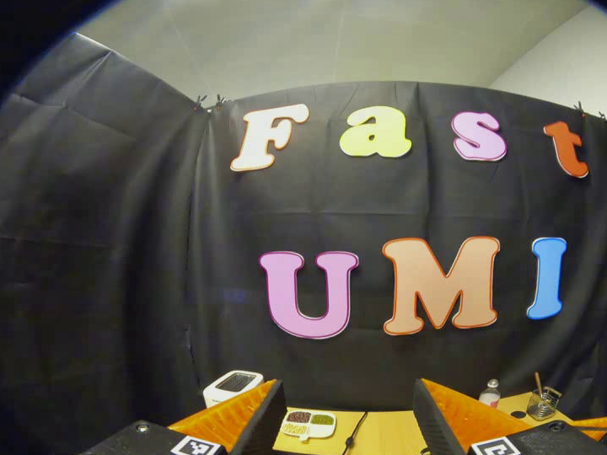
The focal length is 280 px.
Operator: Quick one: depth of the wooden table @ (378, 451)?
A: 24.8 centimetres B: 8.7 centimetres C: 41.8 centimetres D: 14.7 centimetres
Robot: C
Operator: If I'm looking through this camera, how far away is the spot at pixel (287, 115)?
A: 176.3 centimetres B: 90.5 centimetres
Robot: B
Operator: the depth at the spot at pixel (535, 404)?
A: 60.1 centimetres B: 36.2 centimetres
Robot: B
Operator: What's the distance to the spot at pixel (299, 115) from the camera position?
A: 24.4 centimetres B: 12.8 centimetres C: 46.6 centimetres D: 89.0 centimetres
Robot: D
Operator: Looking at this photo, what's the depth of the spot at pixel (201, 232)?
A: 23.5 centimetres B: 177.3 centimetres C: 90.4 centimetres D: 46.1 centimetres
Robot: C
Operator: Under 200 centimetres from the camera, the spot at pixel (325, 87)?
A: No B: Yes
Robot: B
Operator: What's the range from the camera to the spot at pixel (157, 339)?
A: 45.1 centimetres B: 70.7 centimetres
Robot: B
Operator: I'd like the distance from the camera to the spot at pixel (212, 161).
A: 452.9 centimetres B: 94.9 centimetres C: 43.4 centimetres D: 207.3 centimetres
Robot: B
